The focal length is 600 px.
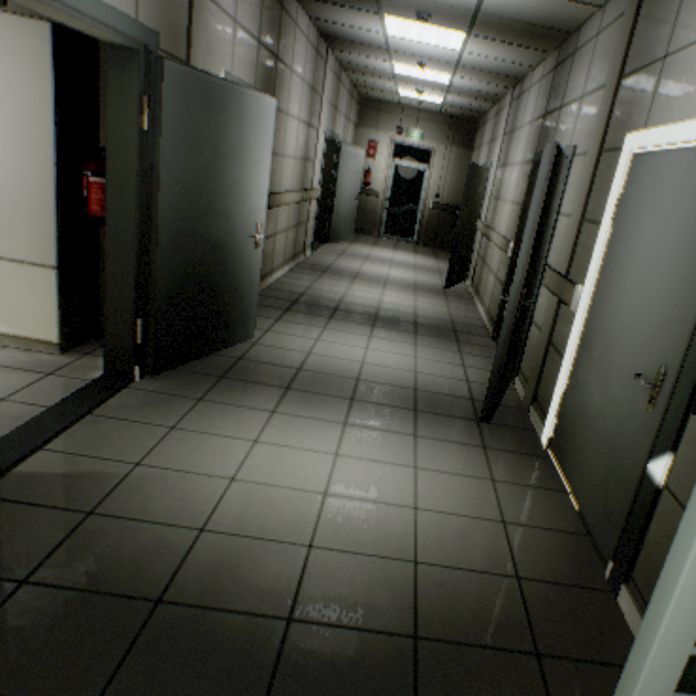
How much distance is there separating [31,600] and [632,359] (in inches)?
114

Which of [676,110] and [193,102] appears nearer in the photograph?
[676,110]

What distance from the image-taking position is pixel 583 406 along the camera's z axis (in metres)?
3.65

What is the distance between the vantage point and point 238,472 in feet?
11.1

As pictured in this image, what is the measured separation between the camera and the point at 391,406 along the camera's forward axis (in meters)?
4.68

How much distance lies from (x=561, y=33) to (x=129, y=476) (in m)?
5.83

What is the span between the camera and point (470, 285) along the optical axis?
10.7 metres

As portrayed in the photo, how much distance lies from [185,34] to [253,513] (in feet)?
11.0

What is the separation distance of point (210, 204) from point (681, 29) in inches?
127

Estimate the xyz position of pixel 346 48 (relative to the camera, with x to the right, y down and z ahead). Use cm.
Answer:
(5, -449, 972)

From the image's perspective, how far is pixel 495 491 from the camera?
3.54 meters

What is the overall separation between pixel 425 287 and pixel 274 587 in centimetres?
819

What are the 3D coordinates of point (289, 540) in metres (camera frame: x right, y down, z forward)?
(-0.26, 0.91, 2.82)

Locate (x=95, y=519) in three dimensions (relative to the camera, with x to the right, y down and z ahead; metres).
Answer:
(-1.11, 0.78, 2.82)

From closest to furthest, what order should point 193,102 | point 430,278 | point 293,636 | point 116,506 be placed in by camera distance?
1. point 293,636
2. point 116,506
3. point 193,102
4. point 430,278

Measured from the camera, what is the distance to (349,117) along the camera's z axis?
1436 cm

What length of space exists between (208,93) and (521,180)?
4.47 m

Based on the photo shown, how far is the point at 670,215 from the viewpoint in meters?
2.93

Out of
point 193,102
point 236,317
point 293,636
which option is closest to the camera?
point 293,636

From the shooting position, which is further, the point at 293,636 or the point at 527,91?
the point at 527,91

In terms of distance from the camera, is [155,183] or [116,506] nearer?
[116,506]

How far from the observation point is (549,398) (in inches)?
176

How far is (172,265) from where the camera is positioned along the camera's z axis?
14.5ft
